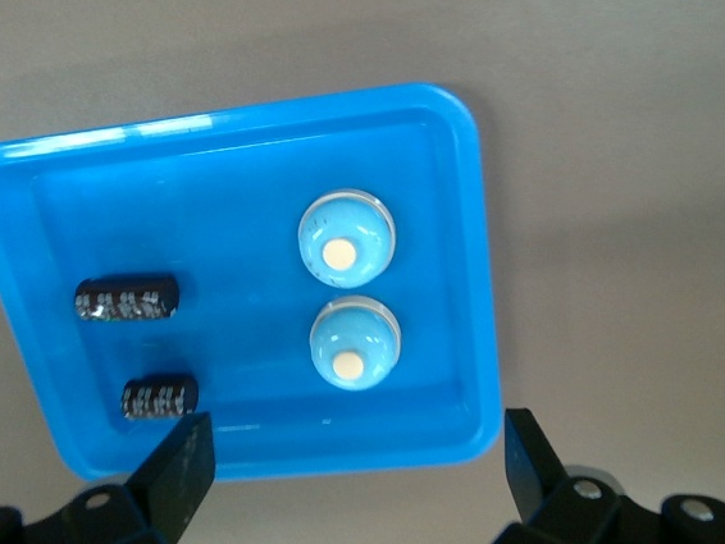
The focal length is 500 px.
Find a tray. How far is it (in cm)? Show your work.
Pixel: (235, 147)
Edge pixels: (9, 322), (489, 267)
Size in the image = sqrt((489 - 9)**2 + (322 - 267)**2) = 483 px
Actual size ~ 32.8 cm
Depth = focal length * actual size / size in the image = 500 * 32.8 / 483 = 34.0 cm
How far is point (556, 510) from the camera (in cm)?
9.8
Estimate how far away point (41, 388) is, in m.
0.352
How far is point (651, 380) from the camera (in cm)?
36.1
